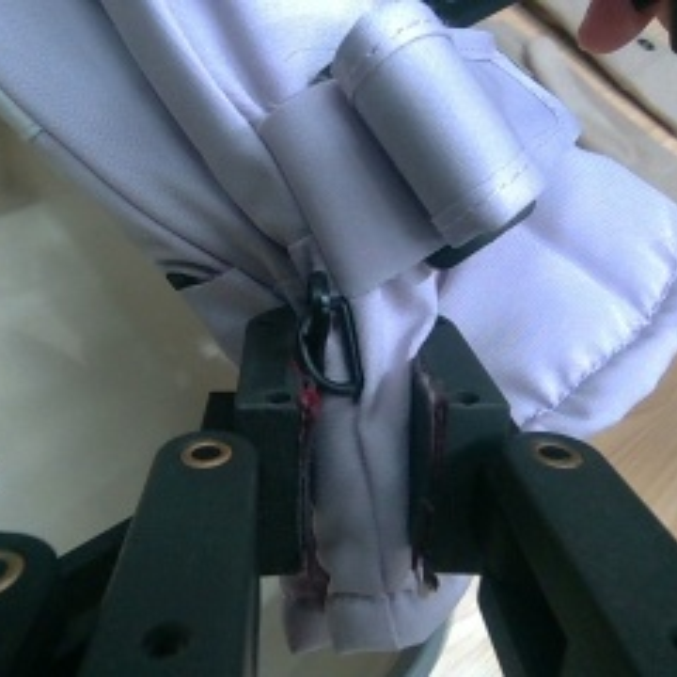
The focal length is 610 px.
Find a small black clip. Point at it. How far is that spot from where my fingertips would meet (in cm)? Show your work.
Where the fingertips would meet: at (340, 379), depth ~ 11.4 cm
Small black clip: at (325, 303), depth ~ 9.1 cm
Ahead = object depth - fingertip depth = 9.1 - 11.4 = -2.3 cm
Right of the fingertips ~ -0.4 cm
Down from the fingertips ~ -1.3 cm
Distance = sqrt(ahead**2 + right**2 + down**2) = sqrt((-2.3)**2 + (-0.4)**2 + (-1.3)**2) = 2.7 cm
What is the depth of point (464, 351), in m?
0.092
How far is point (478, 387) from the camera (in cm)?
8.3
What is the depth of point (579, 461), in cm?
7.2
